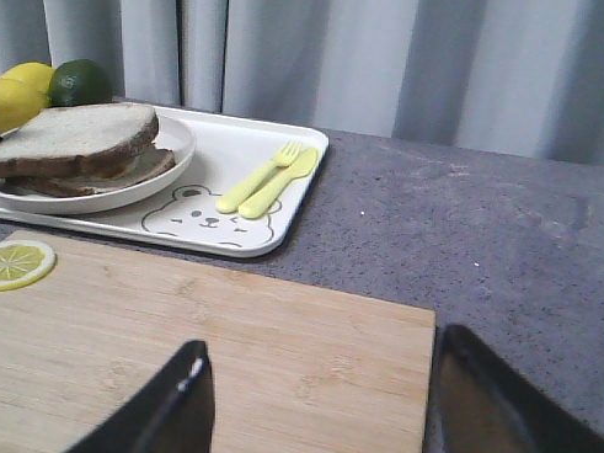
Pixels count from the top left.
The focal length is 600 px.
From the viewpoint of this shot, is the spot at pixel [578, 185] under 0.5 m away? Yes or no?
No.
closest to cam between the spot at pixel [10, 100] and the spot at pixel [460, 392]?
The spot at pixel [460, 392].
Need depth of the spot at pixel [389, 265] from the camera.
0.496 m.
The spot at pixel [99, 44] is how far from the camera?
0.798 m.
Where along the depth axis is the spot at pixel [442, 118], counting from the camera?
0.740 m.
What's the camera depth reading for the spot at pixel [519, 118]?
0.709 m.
